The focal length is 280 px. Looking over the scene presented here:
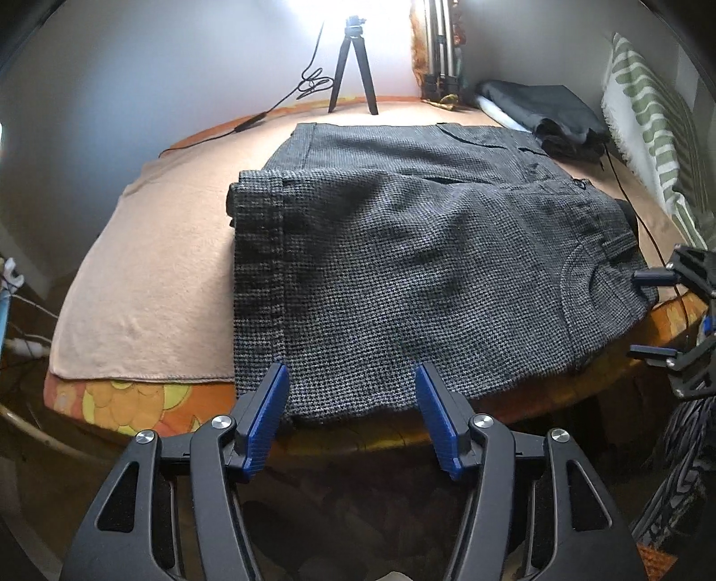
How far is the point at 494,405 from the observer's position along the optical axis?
0.144 meters

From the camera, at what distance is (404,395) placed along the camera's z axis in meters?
0.142

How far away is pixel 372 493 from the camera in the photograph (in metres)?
0.374

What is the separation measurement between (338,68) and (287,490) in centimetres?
74.8

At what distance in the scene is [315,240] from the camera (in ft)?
0.584

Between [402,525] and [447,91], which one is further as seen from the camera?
[447,91]

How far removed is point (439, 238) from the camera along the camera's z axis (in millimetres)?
185

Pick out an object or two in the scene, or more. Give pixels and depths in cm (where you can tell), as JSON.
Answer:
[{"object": "trailing cable", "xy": [251, 122]}, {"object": "beige blanket", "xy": [148, 277], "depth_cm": 22.7}, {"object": "small black tripod", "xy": [364, 66], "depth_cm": 35.1}, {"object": "bed", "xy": [134, 402], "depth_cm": 15.3}, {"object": "dark folded garment", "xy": [550, 111], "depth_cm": 34.3}]

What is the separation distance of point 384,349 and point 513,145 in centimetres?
35.9

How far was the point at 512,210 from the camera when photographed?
0.655 feet

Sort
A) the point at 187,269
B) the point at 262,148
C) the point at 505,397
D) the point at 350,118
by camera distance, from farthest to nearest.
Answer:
the point at 350,118, the point at 262,148, the point at 187,269, the point at 505,397

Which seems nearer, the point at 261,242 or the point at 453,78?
the point at 261,242

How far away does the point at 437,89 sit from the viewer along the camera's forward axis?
429mm

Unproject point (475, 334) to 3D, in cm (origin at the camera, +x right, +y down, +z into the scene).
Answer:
(7.7, 2.3, 16.0)

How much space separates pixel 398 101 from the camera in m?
0.463

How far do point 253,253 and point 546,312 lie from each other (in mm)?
199

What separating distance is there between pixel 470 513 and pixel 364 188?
0.210 m

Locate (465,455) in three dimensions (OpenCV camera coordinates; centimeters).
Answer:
(3.3, 4.6, 6.6)
